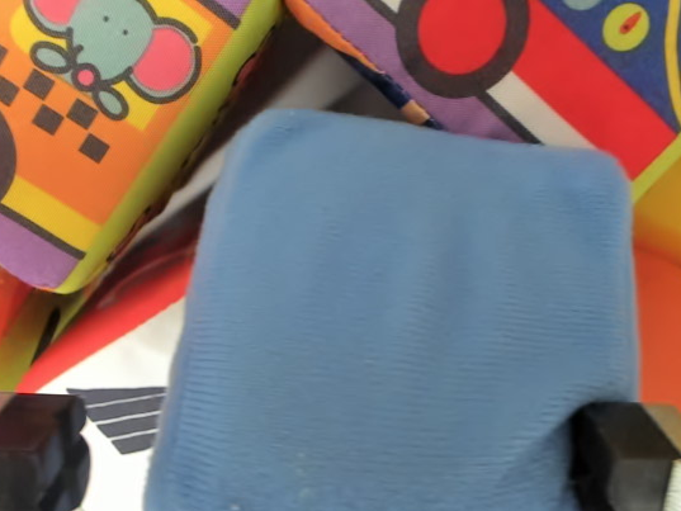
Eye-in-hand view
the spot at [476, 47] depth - 4.6in
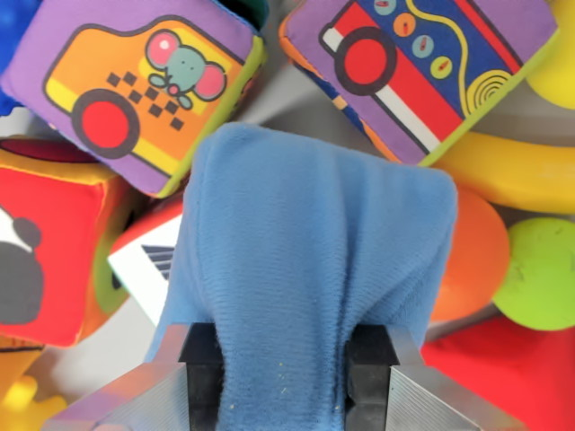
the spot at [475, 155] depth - 8.9in
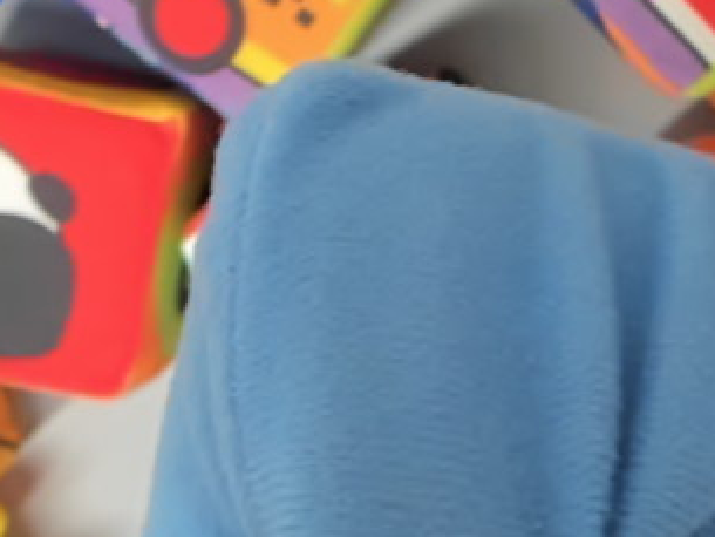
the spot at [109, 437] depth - 16.6in
